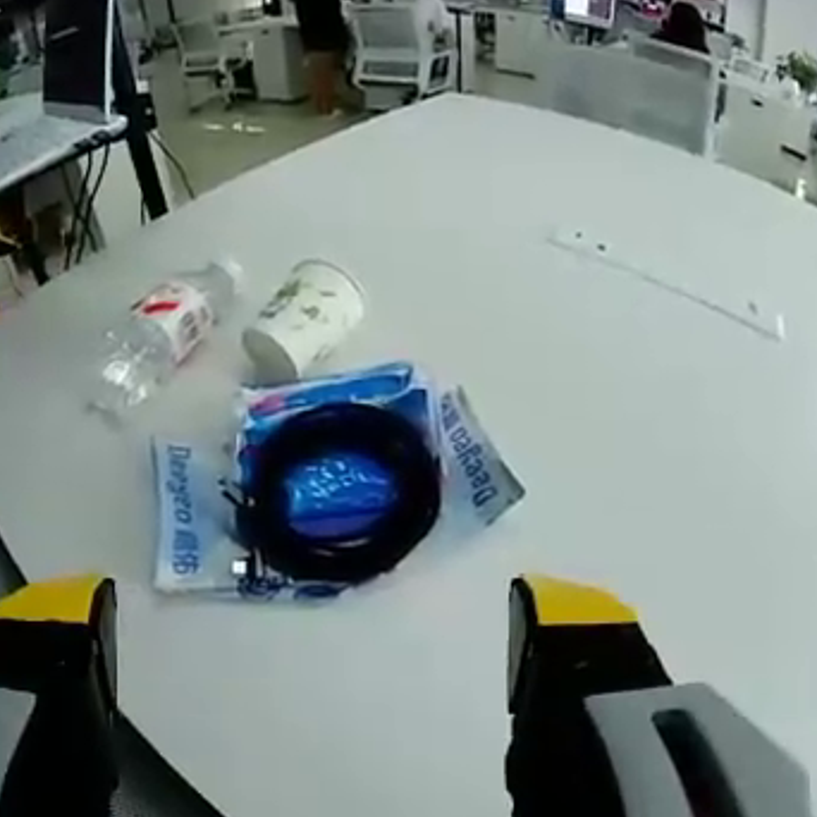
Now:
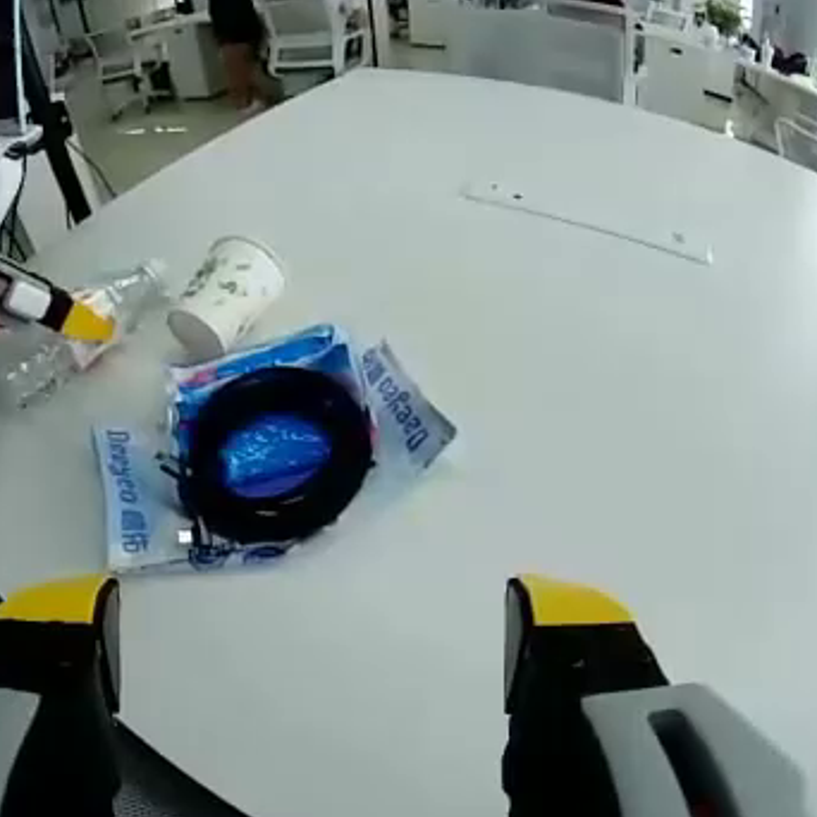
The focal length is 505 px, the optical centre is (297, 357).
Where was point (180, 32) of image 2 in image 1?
[266, 33]
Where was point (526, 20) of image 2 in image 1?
[613, 58]
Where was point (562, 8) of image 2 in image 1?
[649, 49]
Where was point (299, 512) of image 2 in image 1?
[358, 556]
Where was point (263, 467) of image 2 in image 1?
[326, 504]
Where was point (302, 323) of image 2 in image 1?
[379, 358]
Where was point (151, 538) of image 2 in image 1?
[202, 562]
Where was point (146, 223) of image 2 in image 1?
[225, 230]
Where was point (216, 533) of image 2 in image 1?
[270, 567]
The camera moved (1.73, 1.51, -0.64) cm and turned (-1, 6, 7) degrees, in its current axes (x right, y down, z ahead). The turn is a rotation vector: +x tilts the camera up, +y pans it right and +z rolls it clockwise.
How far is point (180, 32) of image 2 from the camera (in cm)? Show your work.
In image 1: (266, 33)
Lens distortion: too large to triangulate
Depth ~ 347.9 cm
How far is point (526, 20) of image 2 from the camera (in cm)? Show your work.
In image 1: (613, 58)
Lens distortion: too large to triangulate
Depth ~ 88.1 cm
